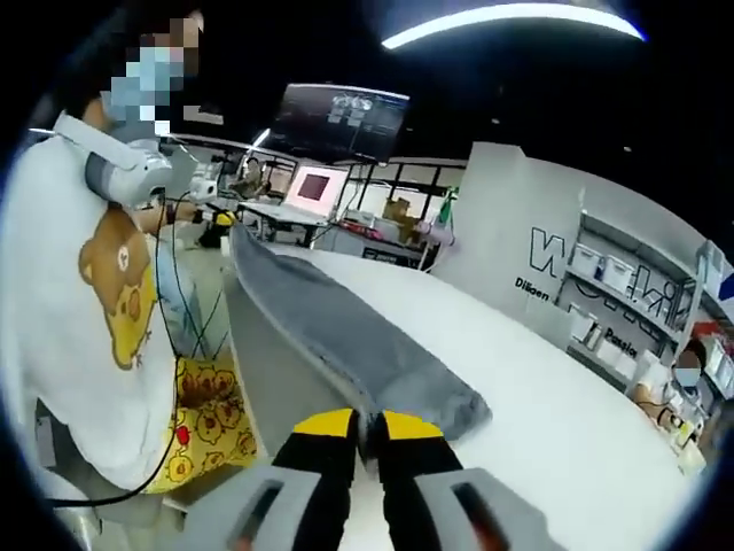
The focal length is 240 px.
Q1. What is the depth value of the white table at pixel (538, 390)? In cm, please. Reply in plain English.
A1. It's about 42.2 cm away.

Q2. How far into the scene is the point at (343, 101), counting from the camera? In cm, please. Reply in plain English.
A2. 78.3 cm, roughly.

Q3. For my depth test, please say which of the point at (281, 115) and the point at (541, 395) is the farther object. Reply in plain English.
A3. The point at (281, 115), by depth.

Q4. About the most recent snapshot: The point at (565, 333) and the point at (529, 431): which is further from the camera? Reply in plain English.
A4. The point at (565, 333) is deeper.

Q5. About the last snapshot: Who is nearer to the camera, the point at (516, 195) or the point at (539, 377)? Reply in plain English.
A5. the point at (539, 377)

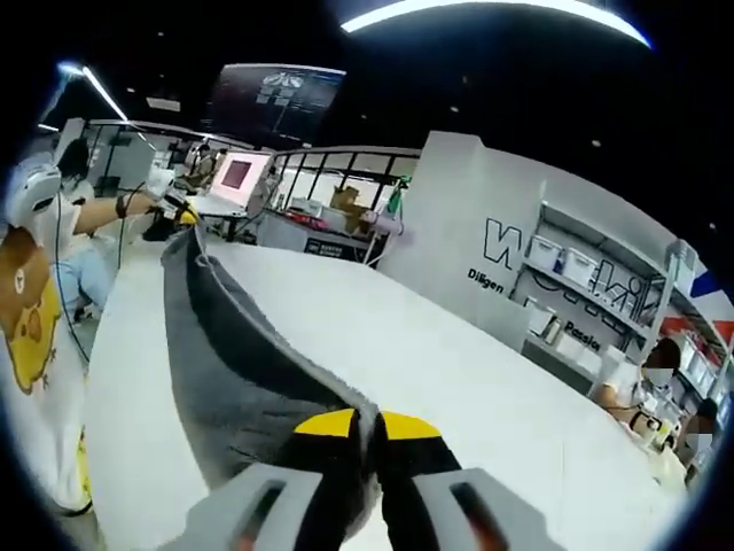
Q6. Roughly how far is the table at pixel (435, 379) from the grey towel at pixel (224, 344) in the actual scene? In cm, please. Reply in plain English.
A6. Roughly 38.9 cm in a straight line.

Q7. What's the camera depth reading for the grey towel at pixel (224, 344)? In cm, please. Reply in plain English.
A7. Roughly 26.7 cm from the viewpoint.

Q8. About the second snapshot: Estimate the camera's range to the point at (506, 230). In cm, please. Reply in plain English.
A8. It's roughly 229.3 cm from the lens.

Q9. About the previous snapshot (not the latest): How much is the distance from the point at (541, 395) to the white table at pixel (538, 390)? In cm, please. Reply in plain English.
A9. 2.1 cm or so.

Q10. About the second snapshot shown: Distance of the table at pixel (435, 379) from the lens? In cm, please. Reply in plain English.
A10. Estimated at 45.9 cm.

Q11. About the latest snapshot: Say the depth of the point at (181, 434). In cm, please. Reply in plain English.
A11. 15.3 cm or so.

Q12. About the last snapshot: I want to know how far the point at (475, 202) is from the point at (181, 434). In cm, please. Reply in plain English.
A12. The distance is about 300.7 cm.

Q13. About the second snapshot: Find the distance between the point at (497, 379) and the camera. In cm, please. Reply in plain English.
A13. Approximately 55.4 cm.

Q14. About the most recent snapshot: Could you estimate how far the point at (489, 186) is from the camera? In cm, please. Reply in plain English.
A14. About 237.4 cm from the camera.

